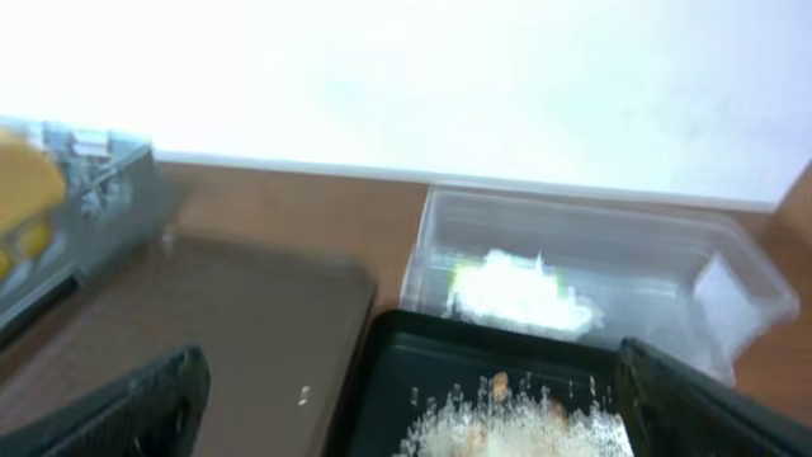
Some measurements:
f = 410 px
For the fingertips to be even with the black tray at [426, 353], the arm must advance 241 millimeters.
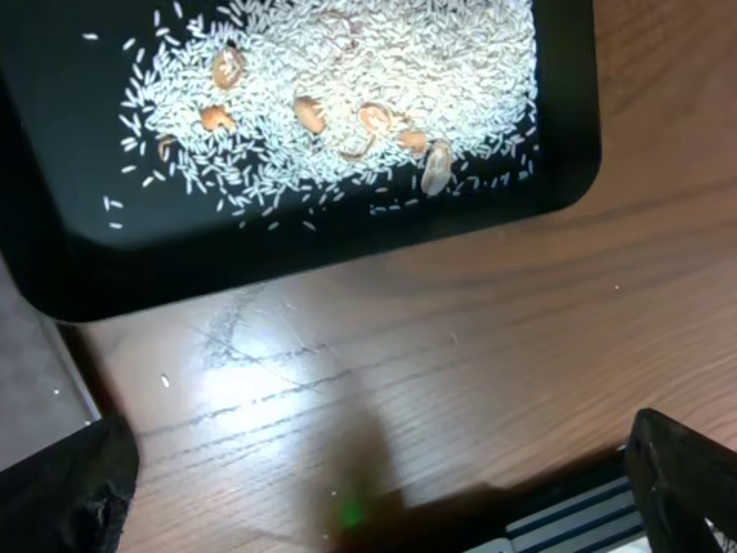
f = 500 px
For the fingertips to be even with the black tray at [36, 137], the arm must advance 164 millimeters.
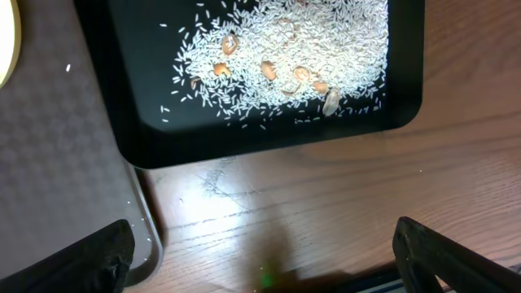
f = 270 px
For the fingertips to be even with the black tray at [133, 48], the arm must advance 181 millimeters.
